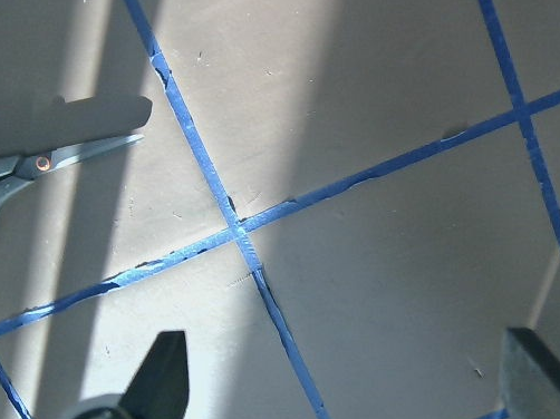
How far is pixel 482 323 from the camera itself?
427 millimetres

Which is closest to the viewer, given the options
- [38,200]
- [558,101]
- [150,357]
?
[150,357]

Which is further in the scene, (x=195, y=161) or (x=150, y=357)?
(x=195, y=161)

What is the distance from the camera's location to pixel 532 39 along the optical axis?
38.3 cm

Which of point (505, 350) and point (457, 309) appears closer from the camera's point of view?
point (505, 350)

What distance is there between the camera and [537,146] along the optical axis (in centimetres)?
39.8

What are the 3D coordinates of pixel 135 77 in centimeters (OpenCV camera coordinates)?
(-11.0, -10.1, 40.3)

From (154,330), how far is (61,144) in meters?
0.167

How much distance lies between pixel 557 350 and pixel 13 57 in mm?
494

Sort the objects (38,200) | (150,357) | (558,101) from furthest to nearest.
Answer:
(38,200) > (558,101) > (150,357)

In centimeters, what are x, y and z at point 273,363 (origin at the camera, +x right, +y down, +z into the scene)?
(-0.5, 13.0, 44.2)

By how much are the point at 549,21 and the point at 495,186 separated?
5.08 inches

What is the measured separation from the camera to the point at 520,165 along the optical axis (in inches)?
15.79

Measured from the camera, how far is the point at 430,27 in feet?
1.263

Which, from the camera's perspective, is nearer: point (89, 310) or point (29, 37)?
point (29, 37)

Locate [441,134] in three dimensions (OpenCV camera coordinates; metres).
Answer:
(0.125, -0.059, 0.400)

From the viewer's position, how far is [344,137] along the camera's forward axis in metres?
0.404

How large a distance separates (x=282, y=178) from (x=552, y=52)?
0.743 ft

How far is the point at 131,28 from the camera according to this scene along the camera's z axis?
39.7 centimetres

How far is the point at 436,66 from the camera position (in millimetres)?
390

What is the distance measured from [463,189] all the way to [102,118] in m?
0.288

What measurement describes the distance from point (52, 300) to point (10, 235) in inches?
2.44

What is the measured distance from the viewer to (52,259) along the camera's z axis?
1.419 feet
